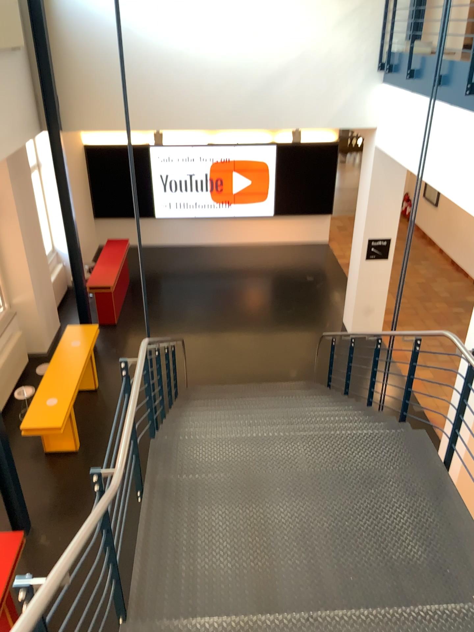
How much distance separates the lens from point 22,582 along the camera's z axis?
1598 mm

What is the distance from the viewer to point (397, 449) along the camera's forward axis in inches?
155

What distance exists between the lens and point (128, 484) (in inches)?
128

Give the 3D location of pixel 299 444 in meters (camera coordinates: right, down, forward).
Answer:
(0.48, 1.04, 4.05)

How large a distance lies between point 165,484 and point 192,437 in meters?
0.64

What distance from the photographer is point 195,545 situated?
320 centimetres

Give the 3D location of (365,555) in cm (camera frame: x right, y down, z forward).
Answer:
(77, 147, 314)

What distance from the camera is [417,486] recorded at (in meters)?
3.62

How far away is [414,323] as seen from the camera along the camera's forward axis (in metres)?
4.53

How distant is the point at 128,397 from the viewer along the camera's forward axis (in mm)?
2910

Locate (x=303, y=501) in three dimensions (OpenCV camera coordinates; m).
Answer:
(0.45, 1.28, 3.52)

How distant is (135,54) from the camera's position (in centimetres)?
422

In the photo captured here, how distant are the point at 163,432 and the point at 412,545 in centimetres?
216

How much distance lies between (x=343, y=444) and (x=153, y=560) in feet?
5.42

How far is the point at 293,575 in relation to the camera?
3035 millimetres

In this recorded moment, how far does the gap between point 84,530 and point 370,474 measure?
249 centimetres
